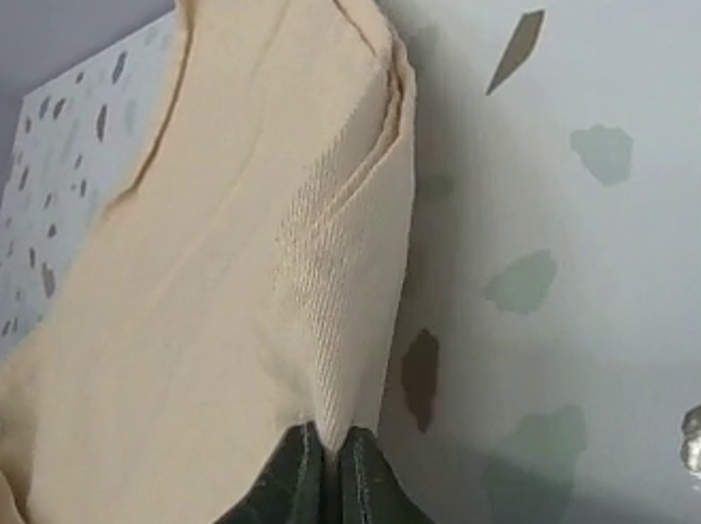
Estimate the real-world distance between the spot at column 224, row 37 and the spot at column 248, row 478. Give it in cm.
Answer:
roughly 14.2 centimeters
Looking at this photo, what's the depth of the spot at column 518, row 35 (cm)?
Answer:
roughly 17.4 centimeters
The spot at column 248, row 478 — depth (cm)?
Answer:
roughly 20.4 centimeters
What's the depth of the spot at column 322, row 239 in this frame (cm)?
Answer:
roughly 16.3 centimeters
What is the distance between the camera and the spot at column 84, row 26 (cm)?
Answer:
roughly 40.0 centimeters
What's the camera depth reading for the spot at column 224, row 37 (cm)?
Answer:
roughly 27.1 centimeters
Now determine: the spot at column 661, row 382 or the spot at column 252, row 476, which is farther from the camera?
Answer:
the spot at column 252, row 476
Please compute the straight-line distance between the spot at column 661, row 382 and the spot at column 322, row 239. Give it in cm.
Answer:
roughly 6.7 centimeters
